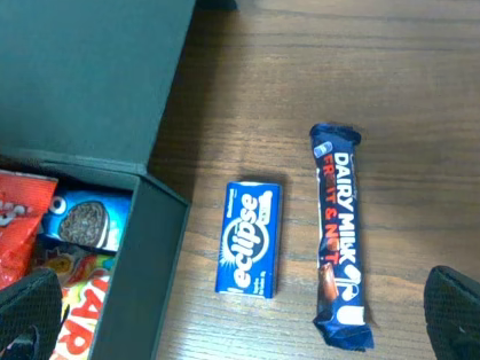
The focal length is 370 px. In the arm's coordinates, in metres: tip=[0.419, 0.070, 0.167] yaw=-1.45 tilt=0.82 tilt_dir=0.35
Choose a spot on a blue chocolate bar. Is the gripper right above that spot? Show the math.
Blue chocolate bar: pixel (338, 232)
Going straight down, the gripper lands at: (299, 301)
Gap right in the image ≈ 0.029 m
Gap up in the image ≈ 0.042 m
Image right, in the arm's axes = (cos(yaw), sin(yaw)) = (cos(-1.45), sin(-1.45)) = (0.121, -0.993)
Image up, in the arm's axes = (-sin(yaw), cos(yaw)) = (0.993, 0.121)
Move = gap right × image right + gap up × image up = 0.029 × (0.121, -0.993) + 0.042 × (0.993, 0.121) = (0.045, -0.024) m
New position = tip + move = (0.419, 0.070) + (0.045, -0.024) = (0.464, 0.046) m
Distance to move = √(0.045² + (-0.024)²) = 0.051 m
Lined up (within 0.02 m)? 0.051 ≥ 0.02, so no
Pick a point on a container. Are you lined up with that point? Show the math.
Container: pixel (80, 71)
Going straight down, the gripper lands at: (299, 301)
Gap right in the image ≈ -0.135 m
Gap up in the image ≈ 0.149 m
Image right, in the arm's axes = (cos(yaw), sin(yaw)) = (cos(-1.45), sin(-1.45)) = (0.121, -0.993)
Image up, in the arm's axes = (-sin(yaw), cos(yaw)) = (0.993, 0.121)
Move = gap right × image right + gap up × image up = -0.135 × (0.121, -0.993) + 0.149 × (0.993, 0.121) = (0.132, 0.152) m
New position = tip + move = (0.419, 0.070) + (0.132, 0.152) = (0.551, 0.222) m
Distance to move = √(0.132² + 0.152²) = 0.201 m
Lined up (within 0.02 m)? 0.201 ≥ 0.02, so no
